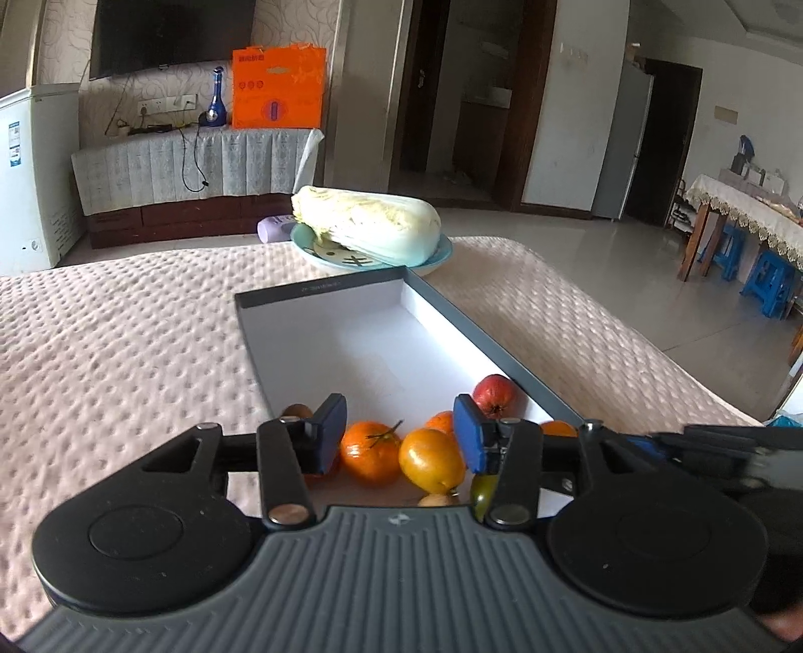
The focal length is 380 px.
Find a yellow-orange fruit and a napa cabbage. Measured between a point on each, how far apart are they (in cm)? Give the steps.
Yellow-orange fruit: pixel (432, 460), depth ≈ 18.3 cm
Napa cabbage: pixel (367, 224), depth ≈ 43.3 cm
Offset in the image plane ≈ 19.0 cm
Depth offset = 43.3 - 18.3 = 25.0 cm
Distance = sqrt(offset in the image plane^2 + depth offset^2) = sqrt(19.0^2 + 25.0^2) = 31.4 cm
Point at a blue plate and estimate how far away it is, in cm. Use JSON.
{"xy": [437, 259], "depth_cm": 46.0}
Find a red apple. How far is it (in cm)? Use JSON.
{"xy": [496, 396], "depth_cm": 25.3}
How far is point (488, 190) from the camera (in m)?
2.943
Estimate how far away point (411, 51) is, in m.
1.772
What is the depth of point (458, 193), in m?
2.829
